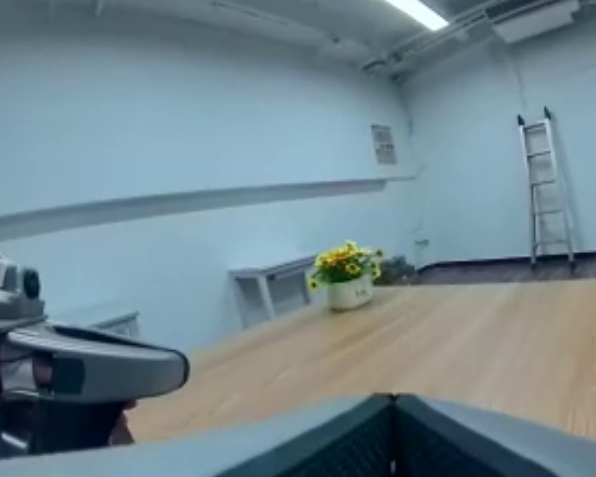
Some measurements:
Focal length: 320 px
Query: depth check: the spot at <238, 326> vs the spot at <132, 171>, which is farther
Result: spot at <238, 326>
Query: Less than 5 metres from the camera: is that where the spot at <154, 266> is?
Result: Yes.
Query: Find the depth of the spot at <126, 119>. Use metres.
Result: 2.51
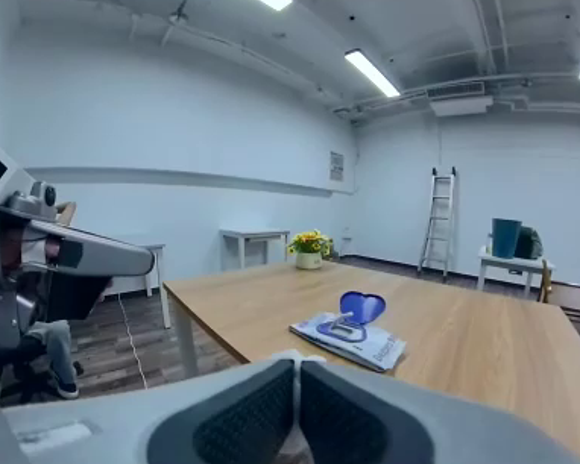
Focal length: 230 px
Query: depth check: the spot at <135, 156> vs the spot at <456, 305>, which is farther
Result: spot at <135, 156>
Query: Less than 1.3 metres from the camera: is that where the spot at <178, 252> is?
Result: No.
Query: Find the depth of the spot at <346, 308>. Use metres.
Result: 0.49
